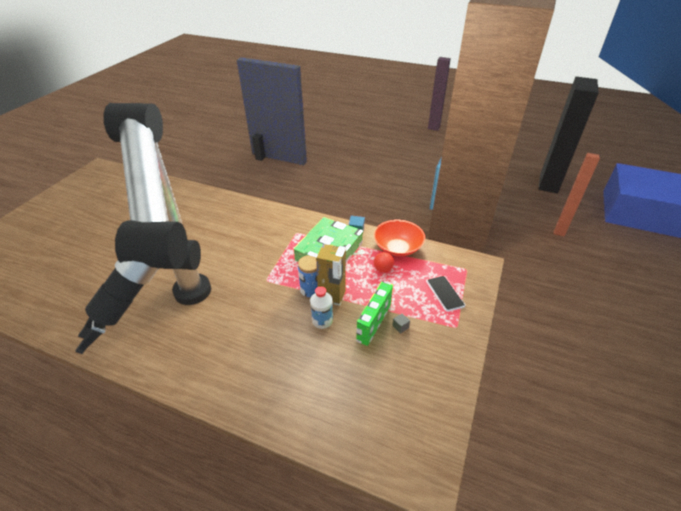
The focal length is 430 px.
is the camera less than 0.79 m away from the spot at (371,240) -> no
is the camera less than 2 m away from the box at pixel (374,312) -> yes
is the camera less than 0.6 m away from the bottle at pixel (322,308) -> no
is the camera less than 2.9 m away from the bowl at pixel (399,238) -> yes
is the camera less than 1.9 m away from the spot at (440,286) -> yes
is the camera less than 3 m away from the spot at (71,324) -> yes
